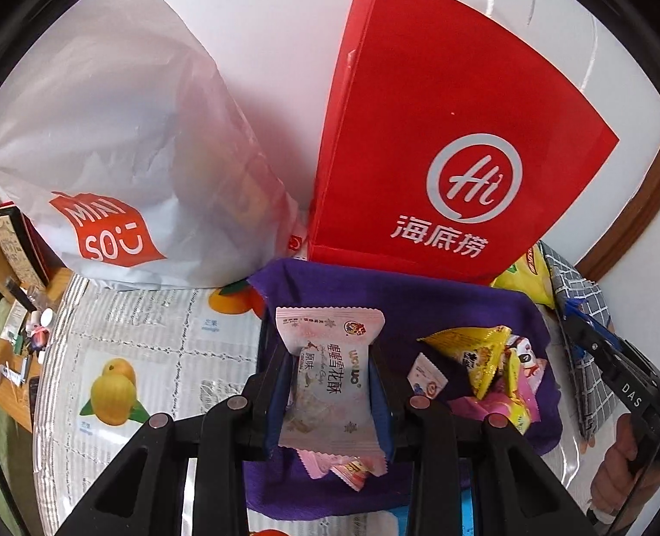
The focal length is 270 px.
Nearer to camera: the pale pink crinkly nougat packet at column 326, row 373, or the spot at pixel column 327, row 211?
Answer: pale pink crinkly nougat packet at column 326, row 373
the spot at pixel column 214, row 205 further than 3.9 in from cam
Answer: Yes
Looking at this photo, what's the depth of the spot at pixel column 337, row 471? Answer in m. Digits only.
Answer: 0.157
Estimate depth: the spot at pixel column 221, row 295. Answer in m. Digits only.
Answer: 0.243
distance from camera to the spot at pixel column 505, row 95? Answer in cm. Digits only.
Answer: 11.5
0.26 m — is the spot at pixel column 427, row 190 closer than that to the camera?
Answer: Yes
